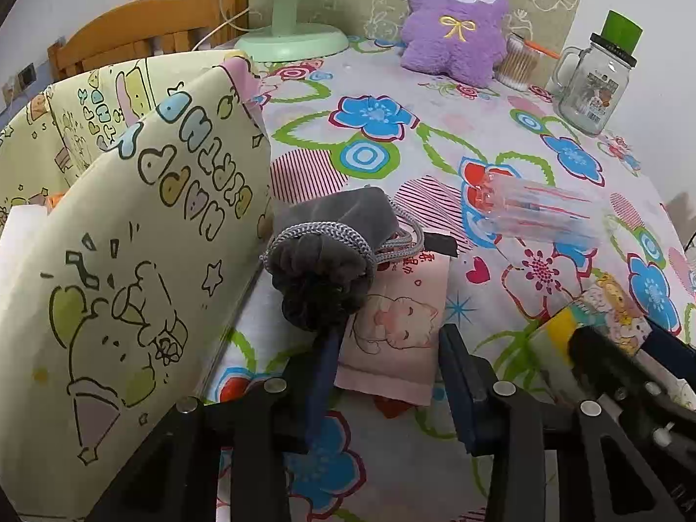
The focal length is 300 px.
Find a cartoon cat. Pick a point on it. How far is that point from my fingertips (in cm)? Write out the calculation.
Where the fingertips would meet: at (385, 330), depth ≈ 13.1 cm
Cartoon cat: at (403, 330), depth ≈ 12.2 cm
Forward = object depth − fingertip depth = 12.2 − 13.1 = -0.9 cm
Right of the fingertips ≈ 0.7 cm
Down from the fingertips ≈ -0.2 cm
Total distance = √(forward² + right² + down²) = √((-0.9)² + 0.7² + (-0.2)²) = 1.2 cm
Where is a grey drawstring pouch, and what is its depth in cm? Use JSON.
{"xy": [330, 247], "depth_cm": 10.1}
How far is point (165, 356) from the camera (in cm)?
6.7
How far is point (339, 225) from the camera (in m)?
0.11
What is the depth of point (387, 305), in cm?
12.9
